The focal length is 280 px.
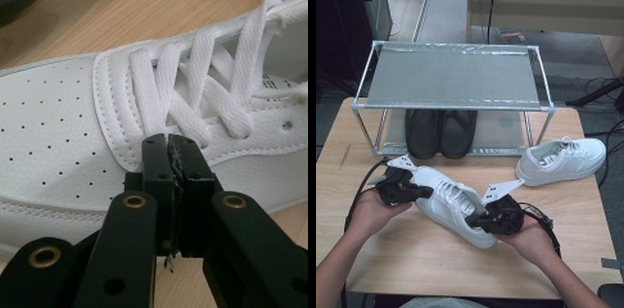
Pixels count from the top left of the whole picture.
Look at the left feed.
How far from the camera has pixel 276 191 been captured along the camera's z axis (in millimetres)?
134

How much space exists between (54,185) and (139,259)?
0.224ft

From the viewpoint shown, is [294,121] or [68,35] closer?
[294,121]

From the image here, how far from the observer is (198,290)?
0.15 meters

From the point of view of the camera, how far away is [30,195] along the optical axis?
108mm

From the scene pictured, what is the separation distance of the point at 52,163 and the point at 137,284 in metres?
0.08

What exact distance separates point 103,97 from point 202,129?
0.04 metres

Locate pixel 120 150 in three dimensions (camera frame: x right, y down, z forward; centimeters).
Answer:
(-1.5, -0.1, 11.7)

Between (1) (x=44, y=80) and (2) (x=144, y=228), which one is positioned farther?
(1) (x=44, y=80)

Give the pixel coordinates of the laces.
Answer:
(200,84)

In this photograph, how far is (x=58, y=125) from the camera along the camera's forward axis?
12.0cm

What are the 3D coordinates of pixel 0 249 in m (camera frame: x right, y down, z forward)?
(-0.062, 0.038, 0.108)

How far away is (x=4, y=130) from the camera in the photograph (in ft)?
0.39

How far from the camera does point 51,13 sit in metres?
0.20

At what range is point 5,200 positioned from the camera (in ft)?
0.35

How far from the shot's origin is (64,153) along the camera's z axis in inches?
4.58

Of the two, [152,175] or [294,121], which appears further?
[294,121]

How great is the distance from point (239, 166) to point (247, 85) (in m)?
0.03
